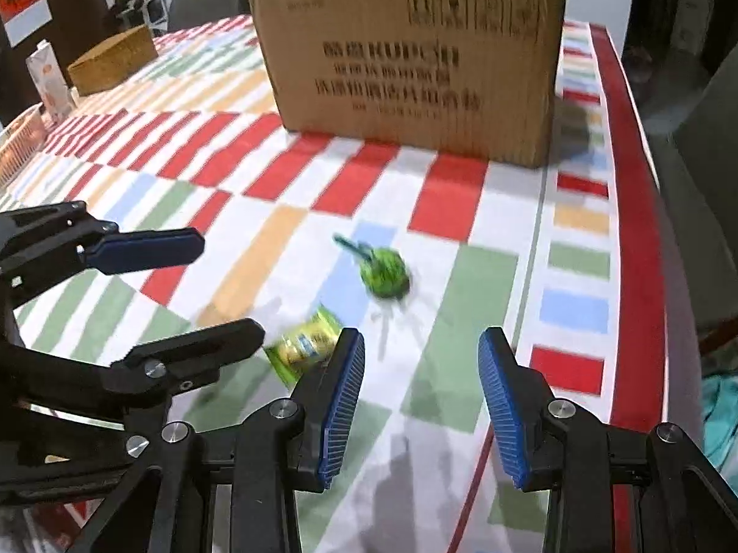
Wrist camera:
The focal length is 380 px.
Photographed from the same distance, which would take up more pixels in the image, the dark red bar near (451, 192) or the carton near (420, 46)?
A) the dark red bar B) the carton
B
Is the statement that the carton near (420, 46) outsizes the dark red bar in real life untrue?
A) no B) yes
A
